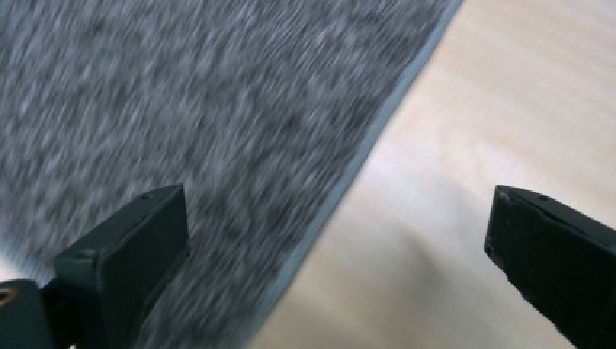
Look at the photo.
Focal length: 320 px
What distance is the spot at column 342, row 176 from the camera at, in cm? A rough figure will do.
~13 cm
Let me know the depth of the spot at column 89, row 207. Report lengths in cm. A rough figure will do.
~12 cm
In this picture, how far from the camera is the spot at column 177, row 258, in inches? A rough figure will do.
~3 in
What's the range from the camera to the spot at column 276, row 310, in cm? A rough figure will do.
~11 cm
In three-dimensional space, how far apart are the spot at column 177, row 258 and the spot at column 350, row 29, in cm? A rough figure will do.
~13 cm
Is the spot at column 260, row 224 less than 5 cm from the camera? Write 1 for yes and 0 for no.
0
